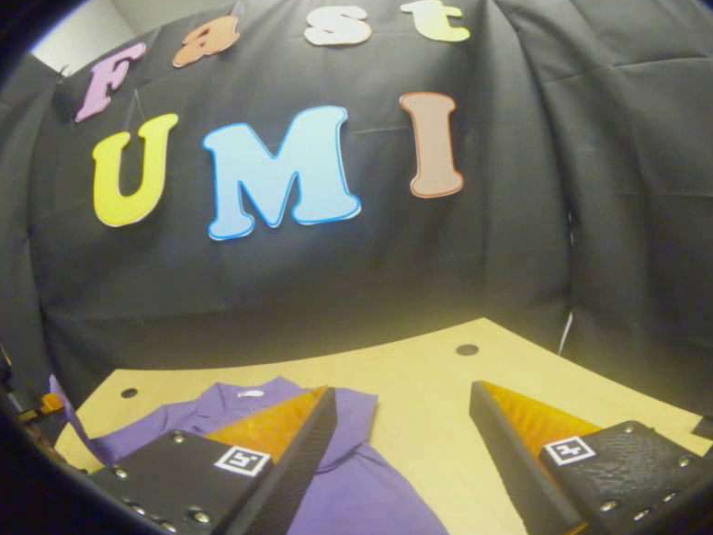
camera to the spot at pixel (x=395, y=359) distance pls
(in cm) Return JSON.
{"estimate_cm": 60.2}

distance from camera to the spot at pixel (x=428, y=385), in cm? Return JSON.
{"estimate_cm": 48.0}

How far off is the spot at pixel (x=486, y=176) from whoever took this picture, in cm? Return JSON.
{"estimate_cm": 66.4}

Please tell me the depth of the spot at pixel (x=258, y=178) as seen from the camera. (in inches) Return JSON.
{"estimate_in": 23.3}

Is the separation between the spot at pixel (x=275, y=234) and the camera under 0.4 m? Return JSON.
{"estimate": false}

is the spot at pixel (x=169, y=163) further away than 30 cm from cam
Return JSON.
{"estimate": true}

